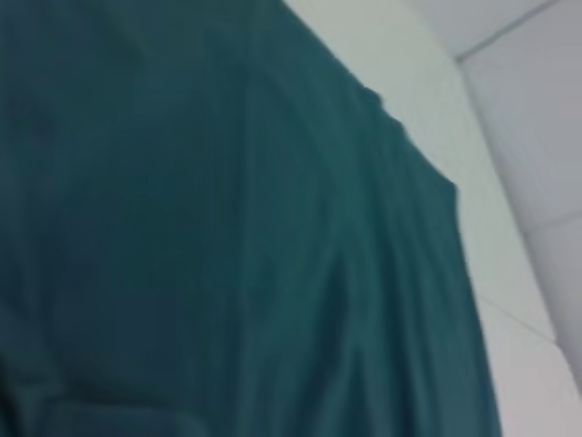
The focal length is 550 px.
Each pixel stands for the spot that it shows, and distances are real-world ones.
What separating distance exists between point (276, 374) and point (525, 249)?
2.159 ft

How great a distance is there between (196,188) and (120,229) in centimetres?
6.3

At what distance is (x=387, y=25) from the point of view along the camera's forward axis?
30.18 inches

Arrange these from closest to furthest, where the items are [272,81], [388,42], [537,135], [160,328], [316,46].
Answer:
[160,328] < [272,81] < [316,46] < [388,42] < [537,135]

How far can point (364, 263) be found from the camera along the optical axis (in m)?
0.40

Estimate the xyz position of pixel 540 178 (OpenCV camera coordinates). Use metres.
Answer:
(0.402, -0.068, 0.880)

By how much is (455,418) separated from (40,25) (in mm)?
349

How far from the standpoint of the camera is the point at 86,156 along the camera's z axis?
243 millimetres

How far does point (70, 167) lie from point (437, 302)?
1.088 ft

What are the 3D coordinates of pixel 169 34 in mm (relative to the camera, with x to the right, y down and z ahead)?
(-69, -113, 334)

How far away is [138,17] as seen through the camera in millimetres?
316

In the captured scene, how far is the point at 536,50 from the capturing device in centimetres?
94.6

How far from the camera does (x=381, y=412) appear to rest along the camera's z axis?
32.3cm

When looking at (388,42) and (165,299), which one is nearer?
(165,299)

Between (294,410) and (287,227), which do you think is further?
(287,227)

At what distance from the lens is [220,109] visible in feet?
1.14

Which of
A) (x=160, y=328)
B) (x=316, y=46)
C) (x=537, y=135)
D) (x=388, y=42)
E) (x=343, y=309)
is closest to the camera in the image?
(x=160, y=328)

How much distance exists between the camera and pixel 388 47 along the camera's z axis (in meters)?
0.72

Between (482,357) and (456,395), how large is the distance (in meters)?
0.09

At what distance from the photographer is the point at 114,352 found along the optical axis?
21.4 centimetres

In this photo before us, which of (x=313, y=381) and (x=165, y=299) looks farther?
(x=313, y=381)

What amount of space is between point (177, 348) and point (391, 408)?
159 millimetres

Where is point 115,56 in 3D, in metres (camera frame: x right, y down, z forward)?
(-0.087, -0.085, 0.286)
